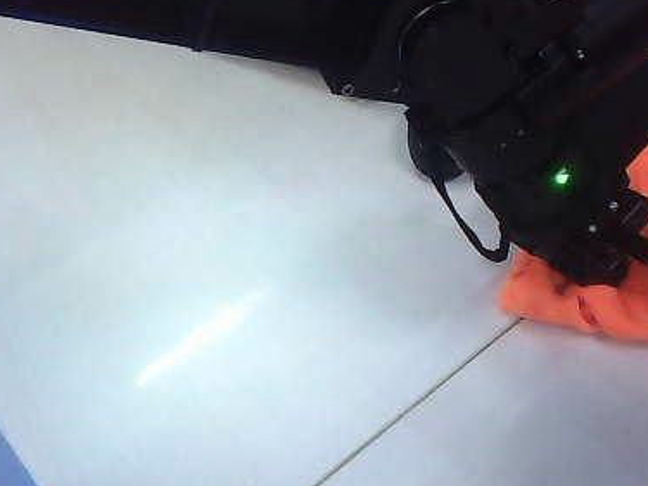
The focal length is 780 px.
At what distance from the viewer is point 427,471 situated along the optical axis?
0.448 meters

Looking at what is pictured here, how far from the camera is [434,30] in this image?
33.8cm

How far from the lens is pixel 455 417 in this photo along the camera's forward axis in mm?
469

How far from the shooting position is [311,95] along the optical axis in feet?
2.202

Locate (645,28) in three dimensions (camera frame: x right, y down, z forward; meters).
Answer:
(0.136, -0.090, 0.348)

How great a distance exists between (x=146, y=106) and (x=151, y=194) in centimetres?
10.6

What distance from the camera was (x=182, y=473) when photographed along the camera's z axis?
45.5 centimetres

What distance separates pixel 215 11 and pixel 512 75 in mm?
134

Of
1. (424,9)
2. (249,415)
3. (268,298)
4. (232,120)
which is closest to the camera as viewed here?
(424,9)

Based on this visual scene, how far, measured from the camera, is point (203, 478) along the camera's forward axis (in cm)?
45.2

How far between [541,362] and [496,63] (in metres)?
0.216

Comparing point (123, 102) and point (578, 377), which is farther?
point (123, 102)

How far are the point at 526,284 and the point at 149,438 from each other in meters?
0.253

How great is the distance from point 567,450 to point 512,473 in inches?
1.40

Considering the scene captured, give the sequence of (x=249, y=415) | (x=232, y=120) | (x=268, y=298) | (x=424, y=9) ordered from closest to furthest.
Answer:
(x=424, y=9) < (x=249, y=415) < (x=268, y=298) < (x=232, y=120)

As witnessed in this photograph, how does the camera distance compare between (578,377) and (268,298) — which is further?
(268,298)

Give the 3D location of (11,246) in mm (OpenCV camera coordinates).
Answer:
(-233, 3, 581)

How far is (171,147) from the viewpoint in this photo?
2.101 feet

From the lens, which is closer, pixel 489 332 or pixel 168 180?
pixel 489 332

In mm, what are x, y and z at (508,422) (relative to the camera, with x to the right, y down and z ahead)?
(110, 107, 466)

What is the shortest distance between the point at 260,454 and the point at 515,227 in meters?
0.197

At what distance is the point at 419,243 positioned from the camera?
1.836ft

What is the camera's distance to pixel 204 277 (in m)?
0.551
